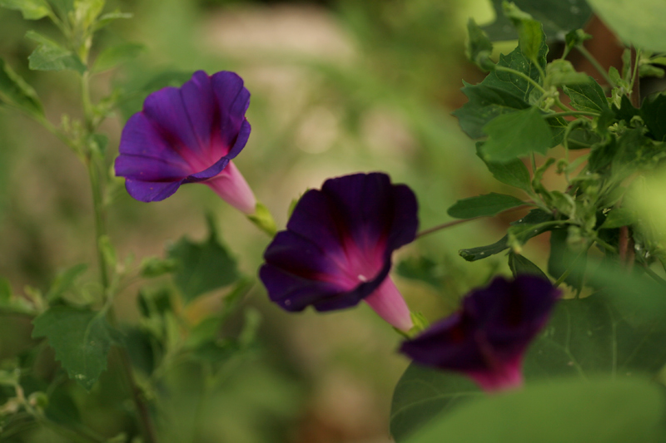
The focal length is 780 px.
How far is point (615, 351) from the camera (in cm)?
27.0
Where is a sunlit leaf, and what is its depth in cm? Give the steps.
Position in the image: (77, 341)
Endpoints: (49, 308), (102, 371)
Size in the image = √((102 − 49)² + (371 − 308)²) = 82 px
Actual size ≈ 3.5 cm
Depth = focal length × actual size ÷ size in the image = 780 × 3.5 ÷ 82 = 33.3 cm
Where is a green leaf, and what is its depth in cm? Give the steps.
Position in the image: (499, 92)
Endpoints: (461, 127), (547, 48)
Size in the image = √((547 − 461)² + (127 − 48)²) = 117 px
Actual size ≈ 4.2 cm
Depth = focal length × actual size ÷ size in the image = 780 × 4.2 ÷ 117 = 28.0 cm
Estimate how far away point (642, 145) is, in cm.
26.6
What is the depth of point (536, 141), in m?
0.249
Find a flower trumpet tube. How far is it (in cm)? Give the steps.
Position in the image: (489, 332)
Endpoints: (425, 365), (559, 290)
Size in the image = √((559 − 425)² + (365 − 290)²) = 154 px
Actual size ≈ 4.5 cm
Depth = focal length × actual size ÷ size in the image = 780 × 4.5 ÷ 154 = 22.8 cm
